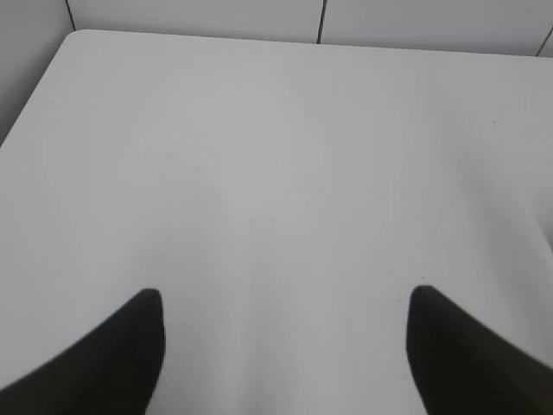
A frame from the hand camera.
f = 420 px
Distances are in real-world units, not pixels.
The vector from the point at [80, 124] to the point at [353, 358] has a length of 16.4 inches.
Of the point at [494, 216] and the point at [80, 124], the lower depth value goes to the point at [494, 216].
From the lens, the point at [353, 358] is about 13.7 inches away.
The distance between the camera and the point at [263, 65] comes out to 25.4 inches.
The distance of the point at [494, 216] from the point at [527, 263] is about 2.3 inches.
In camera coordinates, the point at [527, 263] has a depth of 16.6 inches.
